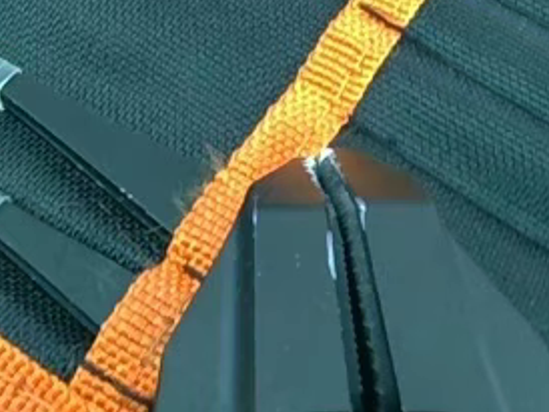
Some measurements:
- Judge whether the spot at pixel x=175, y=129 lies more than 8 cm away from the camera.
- Yes
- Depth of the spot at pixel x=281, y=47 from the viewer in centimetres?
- Somewhere near 12.0 cm.
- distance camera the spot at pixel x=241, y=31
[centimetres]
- The camera is 12.0 cm from the spot at pixel x=241, y=31.
